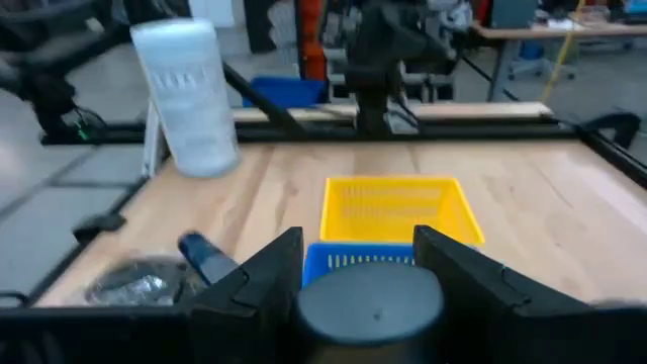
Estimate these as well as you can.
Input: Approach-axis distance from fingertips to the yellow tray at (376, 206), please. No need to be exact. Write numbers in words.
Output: two hundred seventy-eight millimetres
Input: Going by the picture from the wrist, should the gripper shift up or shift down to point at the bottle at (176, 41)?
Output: up
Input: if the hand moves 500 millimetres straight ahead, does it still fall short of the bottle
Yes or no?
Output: no
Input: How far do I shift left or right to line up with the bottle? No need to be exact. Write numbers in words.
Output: left by two hundred one millimetres
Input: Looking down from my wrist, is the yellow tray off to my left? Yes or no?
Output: no
